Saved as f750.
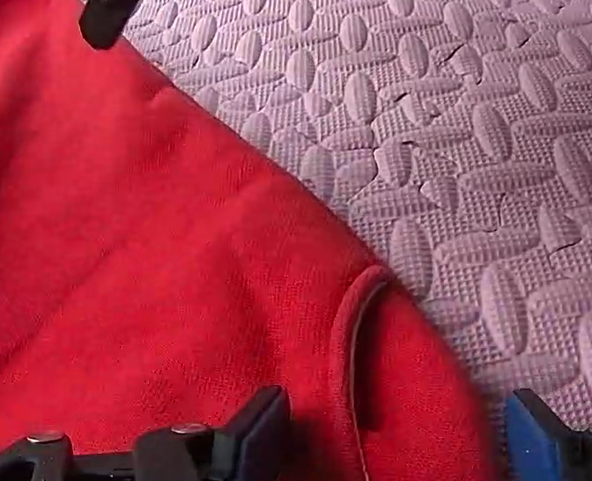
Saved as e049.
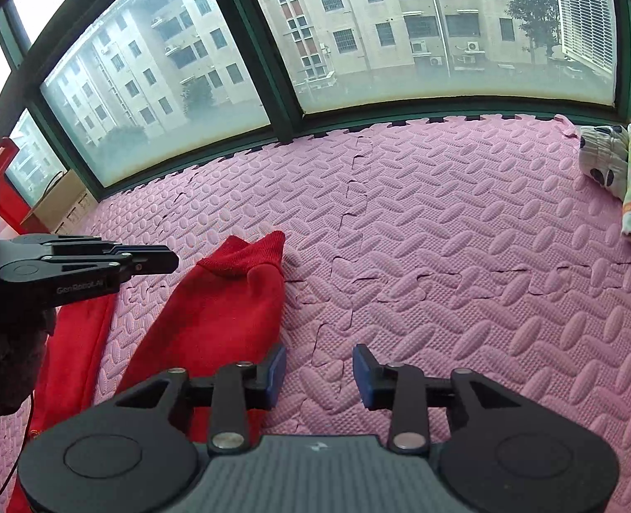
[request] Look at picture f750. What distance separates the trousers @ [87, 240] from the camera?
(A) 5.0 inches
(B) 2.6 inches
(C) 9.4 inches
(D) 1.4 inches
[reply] (C)
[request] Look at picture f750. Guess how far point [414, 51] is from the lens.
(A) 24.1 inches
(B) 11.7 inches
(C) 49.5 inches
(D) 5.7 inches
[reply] (B)
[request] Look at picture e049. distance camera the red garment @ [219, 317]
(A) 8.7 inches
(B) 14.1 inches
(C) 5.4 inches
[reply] (A)
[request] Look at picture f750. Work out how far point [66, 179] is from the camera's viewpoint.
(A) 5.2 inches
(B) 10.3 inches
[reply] (B)
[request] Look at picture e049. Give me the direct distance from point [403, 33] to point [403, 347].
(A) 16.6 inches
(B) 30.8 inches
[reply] (A)
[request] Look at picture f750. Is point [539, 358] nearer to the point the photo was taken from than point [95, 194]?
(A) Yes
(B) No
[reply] (A)
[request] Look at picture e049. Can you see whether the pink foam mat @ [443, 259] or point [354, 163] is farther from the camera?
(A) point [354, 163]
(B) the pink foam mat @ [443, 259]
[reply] (A)
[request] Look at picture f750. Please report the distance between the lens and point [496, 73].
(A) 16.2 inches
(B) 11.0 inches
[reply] (B)
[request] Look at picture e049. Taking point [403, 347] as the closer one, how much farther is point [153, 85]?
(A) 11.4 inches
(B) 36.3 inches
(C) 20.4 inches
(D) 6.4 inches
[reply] (A)
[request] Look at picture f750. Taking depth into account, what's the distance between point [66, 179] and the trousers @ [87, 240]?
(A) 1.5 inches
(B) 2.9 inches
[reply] (A)
